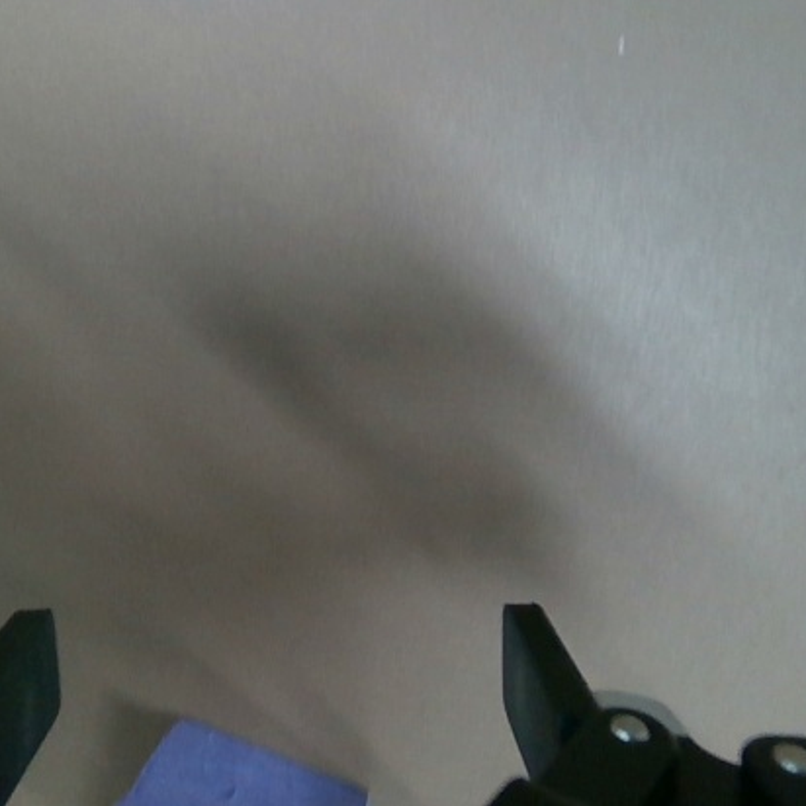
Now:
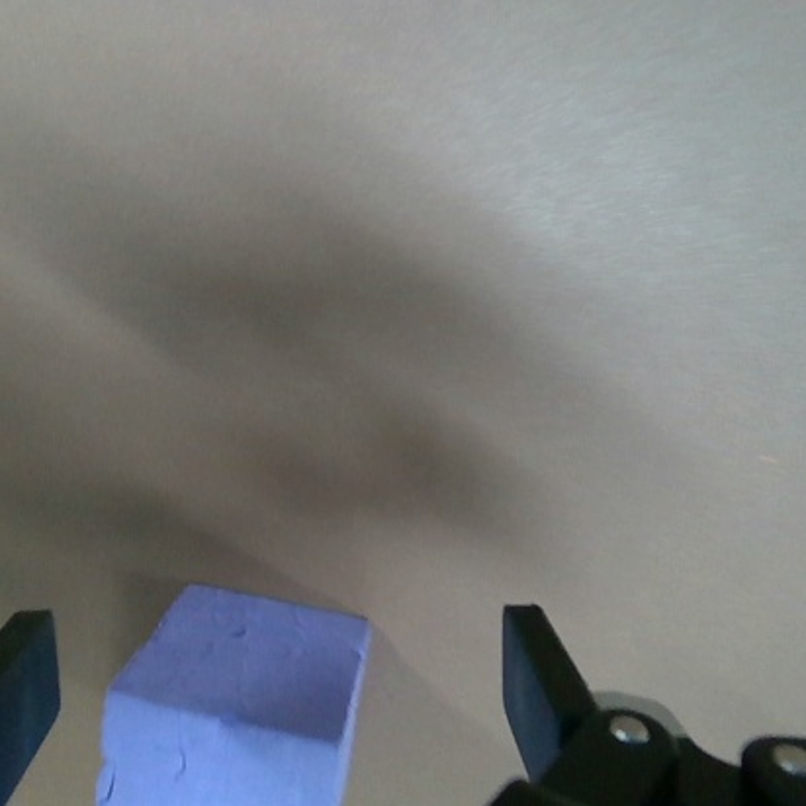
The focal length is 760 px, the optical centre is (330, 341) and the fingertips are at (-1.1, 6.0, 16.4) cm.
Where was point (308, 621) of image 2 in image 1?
[303, 785]
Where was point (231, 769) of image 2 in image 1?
out of view
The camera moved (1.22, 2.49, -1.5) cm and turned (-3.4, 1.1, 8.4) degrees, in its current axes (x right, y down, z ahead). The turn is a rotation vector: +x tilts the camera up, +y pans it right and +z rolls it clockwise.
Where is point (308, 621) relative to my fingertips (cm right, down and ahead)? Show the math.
Same point in image 1: (303, 785)
Lens distortion: small
Without the rotation = (303, 785) rotated by (3.4, -1.1, -8.4) degrees = (349, 727)
Shift in y = 727 - 621 = 106 px
Pixels from centre = 727 - 341 = 386 px
Depth = (focal length * move down - pixels from centre * move ahead) / shift = (760 * 2.49 - 386 * (-1.5)) / 106 = (1892.4 - (-579)) / 106 = 2471.4 / 106 = 23.3 cm
Right of the camera = (x - centre x) * depth / focal length = (308 - 330) * 23.3 / 760 = -0.7 cm
Down from the camera = (y - centre y) * depth / focal length = (621 - 341) * 23.3 / 760 = 8.6 cm
Offset = (right, down, depth) - fingertips = (-0.7, 8.6, 23.3) - (-1.1, 6.0, 16.4) = (0.4, 2.6, 6.9) cm
Between the fingers? no
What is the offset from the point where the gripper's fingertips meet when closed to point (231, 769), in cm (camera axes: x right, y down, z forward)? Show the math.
Same point in image 1: out of view, so can't triangulate
Depth by eye ~ 18.1 cm
Right of the camera = (x - centre x) * depth / focal length = (231 - 330) * 18.1 / 760 = -2.4 cm
Down from the camera = (y - centre y) * depth / focal length = (769 - 341) * 18.1 / 760 = 10.2 cm
Offset = (right, down, depth) - fingertips = (-2.4, 10.2, 18.1) - (-1.1, 6.0, 16.4) = (-1.3, 4.2, 1.7) cm
Between the fingers? no
